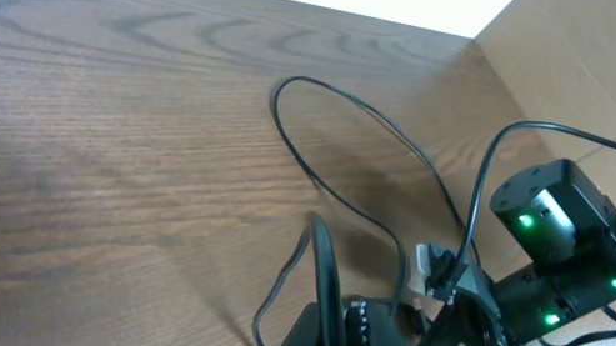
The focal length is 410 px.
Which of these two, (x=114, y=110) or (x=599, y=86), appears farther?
(x=599, y=86)

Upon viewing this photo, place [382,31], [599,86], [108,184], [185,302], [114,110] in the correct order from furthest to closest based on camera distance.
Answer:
[599,86]
[382,31]
[114,110]
[108,184]
[185,302]

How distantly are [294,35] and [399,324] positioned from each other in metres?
0.434

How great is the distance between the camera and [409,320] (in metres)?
0.439

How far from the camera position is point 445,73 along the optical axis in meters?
0.846

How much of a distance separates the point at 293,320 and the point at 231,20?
0.398m

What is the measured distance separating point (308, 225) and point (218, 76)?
20.5cm

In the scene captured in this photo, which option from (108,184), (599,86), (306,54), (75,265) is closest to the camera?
(75,265)

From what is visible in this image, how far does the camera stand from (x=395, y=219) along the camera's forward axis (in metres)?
0.519

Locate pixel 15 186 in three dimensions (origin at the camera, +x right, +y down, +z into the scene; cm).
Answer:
(-21.5, 1.0, 31.7)

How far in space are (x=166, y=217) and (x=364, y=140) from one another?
303mm

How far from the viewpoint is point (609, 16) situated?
32.33 inches

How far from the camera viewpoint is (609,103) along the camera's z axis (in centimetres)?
83.4

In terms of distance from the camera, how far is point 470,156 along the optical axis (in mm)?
718

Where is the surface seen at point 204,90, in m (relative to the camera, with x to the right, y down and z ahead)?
(-0.114, -0.092, 0.466)

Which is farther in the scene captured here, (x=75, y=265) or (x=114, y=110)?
(x=114, y=110)

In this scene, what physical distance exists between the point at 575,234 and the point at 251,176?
303 millimetres

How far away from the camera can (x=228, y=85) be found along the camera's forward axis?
1.607ft

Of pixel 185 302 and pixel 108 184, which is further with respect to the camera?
pixel 108 184

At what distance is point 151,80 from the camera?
1.431 ft

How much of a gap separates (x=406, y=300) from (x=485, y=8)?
808 millimetres

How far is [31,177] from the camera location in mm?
326

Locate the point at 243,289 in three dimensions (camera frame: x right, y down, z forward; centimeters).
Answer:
(-5.7, 10.3, 36.2)
